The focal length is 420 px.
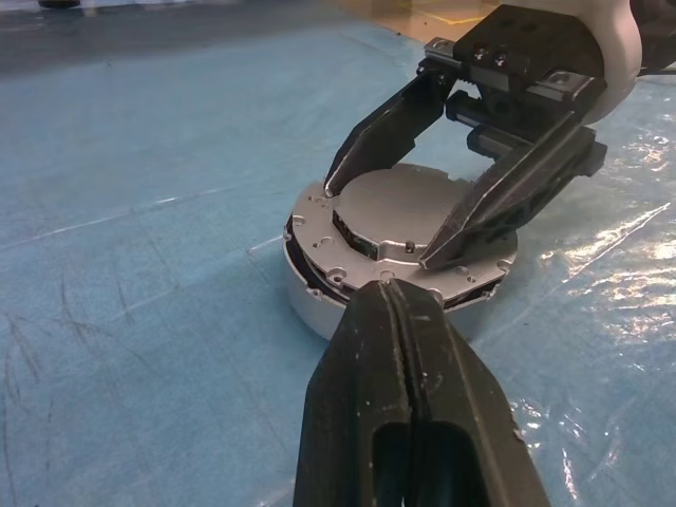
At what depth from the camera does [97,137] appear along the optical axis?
0.943 feet

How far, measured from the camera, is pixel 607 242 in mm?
238

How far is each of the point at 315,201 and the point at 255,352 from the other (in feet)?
0.223

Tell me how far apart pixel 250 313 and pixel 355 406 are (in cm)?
13.1

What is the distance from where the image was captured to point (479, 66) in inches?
6.41

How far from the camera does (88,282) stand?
7.52 inches

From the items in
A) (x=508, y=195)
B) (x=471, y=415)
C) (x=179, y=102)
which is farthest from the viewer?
(x=179, y=102)

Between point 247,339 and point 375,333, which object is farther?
point 247,339

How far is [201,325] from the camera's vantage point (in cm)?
17.7

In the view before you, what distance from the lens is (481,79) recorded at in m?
0.166

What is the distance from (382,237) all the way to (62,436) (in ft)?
0.429

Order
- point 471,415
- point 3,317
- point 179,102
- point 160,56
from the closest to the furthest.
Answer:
1. point 471,415
2. point 3,317
3. point 179,102
4. point 160,56

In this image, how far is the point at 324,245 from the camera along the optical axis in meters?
0.157

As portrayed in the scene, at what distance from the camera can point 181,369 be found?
162mm

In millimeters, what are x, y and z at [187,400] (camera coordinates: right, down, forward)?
(-56, 54, 153)

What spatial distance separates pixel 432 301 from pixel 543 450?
0.349 ft

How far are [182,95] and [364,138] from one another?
0.779 ft

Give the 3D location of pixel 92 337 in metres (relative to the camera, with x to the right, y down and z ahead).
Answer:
(-0.102, 0.034, 0.170)

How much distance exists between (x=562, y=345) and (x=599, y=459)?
0.162 ft

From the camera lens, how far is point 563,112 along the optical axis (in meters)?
0.145

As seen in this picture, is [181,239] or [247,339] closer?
[247,339]

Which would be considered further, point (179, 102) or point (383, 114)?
point (179, 102)

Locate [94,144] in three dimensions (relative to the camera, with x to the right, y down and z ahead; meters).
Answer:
(-0.168, -0.077, 0.281)
